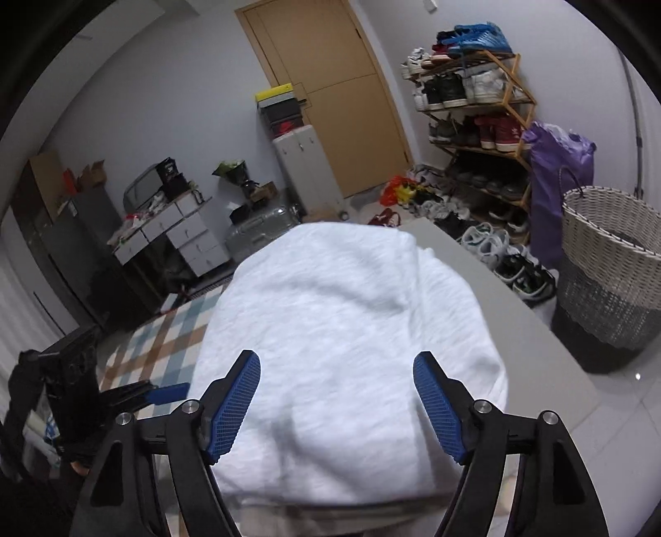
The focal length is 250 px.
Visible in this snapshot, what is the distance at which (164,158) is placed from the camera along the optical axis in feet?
5.262

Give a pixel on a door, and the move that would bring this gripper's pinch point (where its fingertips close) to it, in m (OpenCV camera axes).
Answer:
(330, 91), offset (-0.059, -1.665, 1.553)

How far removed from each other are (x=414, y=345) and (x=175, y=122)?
237.6 centimetres

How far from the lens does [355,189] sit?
2.188 m

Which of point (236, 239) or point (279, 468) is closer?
point (279, 468)

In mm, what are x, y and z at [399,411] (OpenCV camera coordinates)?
(35, 71, 131)

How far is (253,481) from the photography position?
125 millimetres

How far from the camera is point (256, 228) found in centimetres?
157.0

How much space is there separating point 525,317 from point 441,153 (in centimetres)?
190.3

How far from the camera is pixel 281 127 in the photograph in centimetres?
153.9

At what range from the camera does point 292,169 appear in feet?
5.262

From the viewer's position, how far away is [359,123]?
186.9cm

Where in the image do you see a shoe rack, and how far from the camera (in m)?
[475, 124], 0.952 m

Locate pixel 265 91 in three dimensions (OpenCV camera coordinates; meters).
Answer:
(-0.496, -1.353, 1.343)

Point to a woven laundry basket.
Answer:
[612, 273]

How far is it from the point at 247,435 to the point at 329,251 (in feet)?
0.583

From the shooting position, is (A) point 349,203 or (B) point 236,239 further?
(A) point 349,203

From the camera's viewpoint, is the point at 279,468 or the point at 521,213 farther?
the point at 521,213

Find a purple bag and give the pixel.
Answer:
(554, 177)

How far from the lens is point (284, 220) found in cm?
158.4

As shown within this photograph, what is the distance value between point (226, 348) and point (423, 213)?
1413mm
